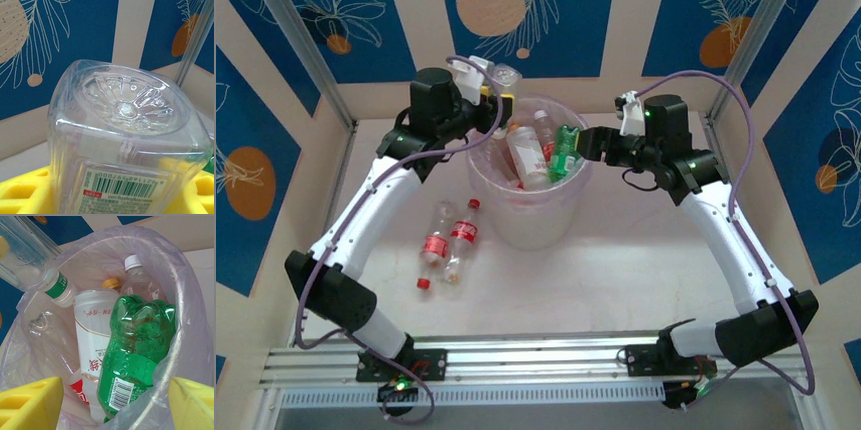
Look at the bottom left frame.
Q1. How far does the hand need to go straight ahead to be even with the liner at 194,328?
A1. About 3.8 cm.

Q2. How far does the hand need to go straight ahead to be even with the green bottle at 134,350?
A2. About 4.9 cm.

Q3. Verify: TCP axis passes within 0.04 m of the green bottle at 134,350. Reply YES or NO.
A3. YES.

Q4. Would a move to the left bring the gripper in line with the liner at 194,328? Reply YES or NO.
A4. NO.

